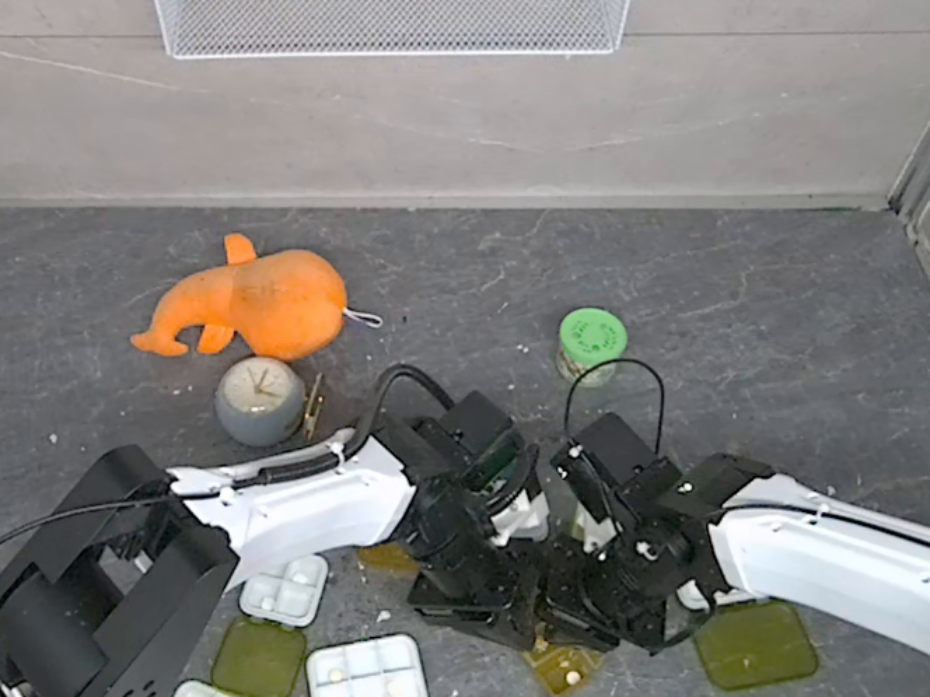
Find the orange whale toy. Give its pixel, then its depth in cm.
(292, 303), 103.0 cm
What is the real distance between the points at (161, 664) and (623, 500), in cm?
34.7
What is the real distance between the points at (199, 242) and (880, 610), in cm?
84.0
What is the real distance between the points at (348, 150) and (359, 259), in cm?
13.0
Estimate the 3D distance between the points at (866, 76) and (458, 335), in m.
0.535
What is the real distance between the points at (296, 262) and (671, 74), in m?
0.460
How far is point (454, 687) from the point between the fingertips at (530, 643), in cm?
7.8
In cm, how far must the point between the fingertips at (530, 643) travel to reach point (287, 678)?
20.6
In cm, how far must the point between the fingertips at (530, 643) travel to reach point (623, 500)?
20.8
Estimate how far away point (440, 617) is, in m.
0.808
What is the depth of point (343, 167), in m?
1.220
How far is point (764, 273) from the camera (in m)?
1.169
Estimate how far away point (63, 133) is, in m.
1.185
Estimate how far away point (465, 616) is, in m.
0.796
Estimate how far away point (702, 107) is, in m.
1.157
